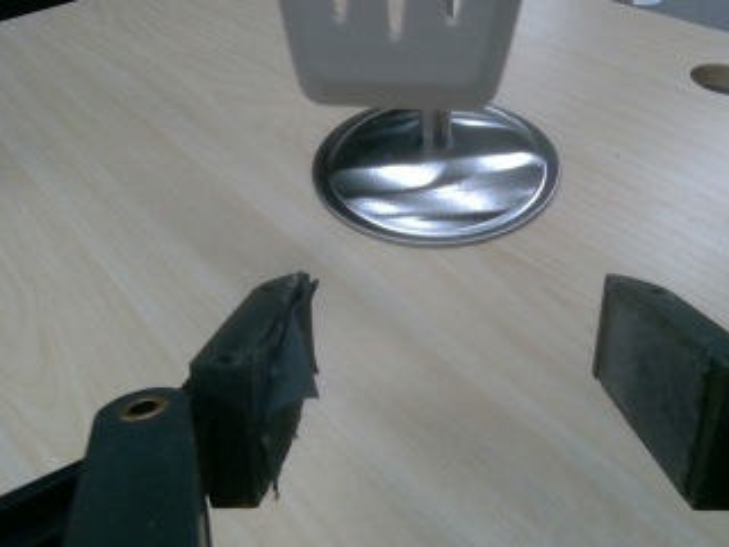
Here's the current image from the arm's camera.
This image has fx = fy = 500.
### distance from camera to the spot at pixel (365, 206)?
27 centimetres

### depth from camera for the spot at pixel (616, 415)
18 centimetres

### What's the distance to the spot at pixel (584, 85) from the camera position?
35 centimetres

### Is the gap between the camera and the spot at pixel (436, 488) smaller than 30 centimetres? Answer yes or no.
yes

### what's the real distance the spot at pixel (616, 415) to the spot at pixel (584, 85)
26 centimetres

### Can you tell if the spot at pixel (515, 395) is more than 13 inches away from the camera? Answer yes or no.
no

